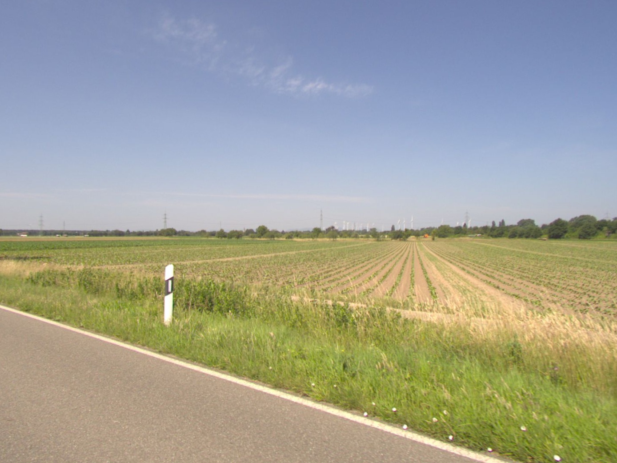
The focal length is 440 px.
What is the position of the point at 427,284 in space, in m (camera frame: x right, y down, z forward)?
(6.26, 2.71, 23.94)

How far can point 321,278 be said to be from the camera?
86.7ft

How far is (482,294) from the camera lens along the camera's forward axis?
19.7 m

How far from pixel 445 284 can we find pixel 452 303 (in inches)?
389

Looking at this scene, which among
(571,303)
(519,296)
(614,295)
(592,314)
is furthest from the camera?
(614,295)

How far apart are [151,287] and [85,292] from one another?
2245 millimetres

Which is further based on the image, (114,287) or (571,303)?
(571,303)

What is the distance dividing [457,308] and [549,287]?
1078cm

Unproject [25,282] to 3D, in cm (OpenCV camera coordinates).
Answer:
(-843, 147, 1270)

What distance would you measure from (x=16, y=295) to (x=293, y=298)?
822 centimetres

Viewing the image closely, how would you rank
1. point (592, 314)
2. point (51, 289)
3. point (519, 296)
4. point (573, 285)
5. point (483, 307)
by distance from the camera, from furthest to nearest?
point (573, 285)
point (519, 296)
point (483, 307)
point (592, 314)
point (51, 289)

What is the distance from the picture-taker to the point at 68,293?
11.0 m

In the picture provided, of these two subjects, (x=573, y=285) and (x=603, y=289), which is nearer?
(x=603, y=289)

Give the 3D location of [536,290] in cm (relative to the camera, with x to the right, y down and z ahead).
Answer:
(1085, 270, 2204)

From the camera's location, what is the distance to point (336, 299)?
14334 millimetres

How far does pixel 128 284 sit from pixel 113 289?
0.79 m

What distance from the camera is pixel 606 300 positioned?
17601mm

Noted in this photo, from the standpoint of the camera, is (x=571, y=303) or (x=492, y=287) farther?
(x=492, y=287)

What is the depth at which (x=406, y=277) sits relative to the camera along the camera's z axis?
96.7 feet

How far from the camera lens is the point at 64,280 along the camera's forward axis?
39.1 ft

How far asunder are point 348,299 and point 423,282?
13.4m

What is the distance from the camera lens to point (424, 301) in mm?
15786

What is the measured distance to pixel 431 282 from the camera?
85.0 feet
